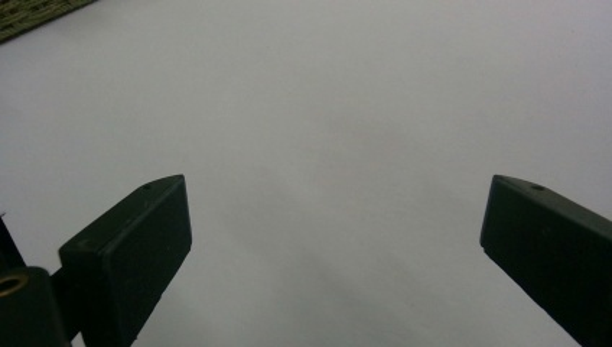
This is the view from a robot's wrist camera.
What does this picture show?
Two dark gripper fingers reach in over a mostly bare, pale surface, with a bit of greenish textured material in the top left corner.
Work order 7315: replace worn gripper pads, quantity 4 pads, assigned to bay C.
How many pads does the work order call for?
The work order calls for 4 pads.
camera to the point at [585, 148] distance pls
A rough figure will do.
20 cm
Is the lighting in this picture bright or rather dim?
The lighting is rather dim, with the pale surface looking grey.
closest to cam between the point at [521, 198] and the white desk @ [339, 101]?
the point at [521, 198]
